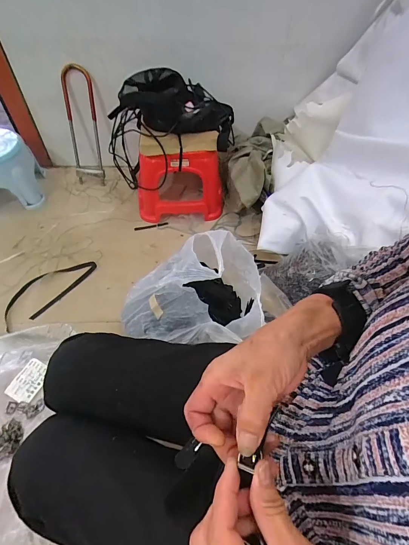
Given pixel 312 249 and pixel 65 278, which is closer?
pixel 312 249

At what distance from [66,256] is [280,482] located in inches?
37.06

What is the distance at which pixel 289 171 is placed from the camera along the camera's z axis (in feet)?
3.44

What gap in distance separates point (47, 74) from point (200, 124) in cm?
57.1

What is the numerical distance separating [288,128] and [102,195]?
0.75 m

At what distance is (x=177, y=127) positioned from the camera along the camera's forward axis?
0.93m

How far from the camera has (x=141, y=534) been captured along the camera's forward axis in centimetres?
26.8

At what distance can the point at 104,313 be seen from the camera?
2.797 ft

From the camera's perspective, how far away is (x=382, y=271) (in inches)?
12.07

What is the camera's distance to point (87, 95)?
1.04 metres

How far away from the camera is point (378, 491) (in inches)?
6.81

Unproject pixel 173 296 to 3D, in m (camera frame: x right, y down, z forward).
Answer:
(-0.068, 0.052, 0.647)

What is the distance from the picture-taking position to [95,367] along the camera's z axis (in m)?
0.35

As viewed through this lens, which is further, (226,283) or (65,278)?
(65,278)

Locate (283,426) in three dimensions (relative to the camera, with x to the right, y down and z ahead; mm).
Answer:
(84, 163, 310)

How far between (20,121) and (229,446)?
1385 millimetres

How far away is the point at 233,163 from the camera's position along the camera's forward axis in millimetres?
1103

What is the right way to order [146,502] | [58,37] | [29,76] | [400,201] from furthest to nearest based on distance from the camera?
[29,76] → [58,37] → [400,201] → [146,502]

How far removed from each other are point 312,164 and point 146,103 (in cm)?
57.9

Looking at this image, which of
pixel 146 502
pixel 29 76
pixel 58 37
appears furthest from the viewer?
pixel 29 76

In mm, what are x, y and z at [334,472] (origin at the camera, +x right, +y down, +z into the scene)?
(103, 159, 233)

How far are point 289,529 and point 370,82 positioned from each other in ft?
3.62
